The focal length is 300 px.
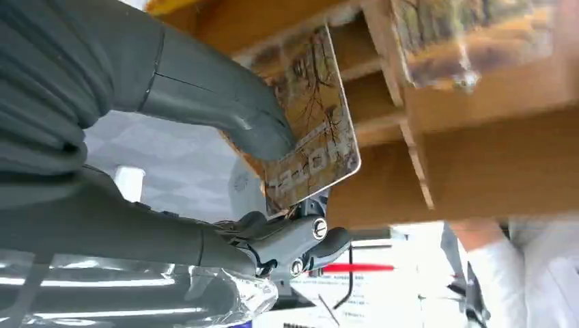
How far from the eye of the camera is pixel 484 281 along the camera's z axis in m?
0.641

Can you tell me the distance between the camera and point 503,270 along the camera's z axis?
2.020 feet

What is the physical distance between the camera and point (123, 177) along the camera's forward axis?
2772 millimetres

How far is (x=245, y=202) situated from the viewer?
128.0 cm

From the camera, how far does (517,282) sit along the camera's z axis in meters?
0.600

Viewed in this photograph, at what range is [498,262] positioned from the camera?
62.4 cm
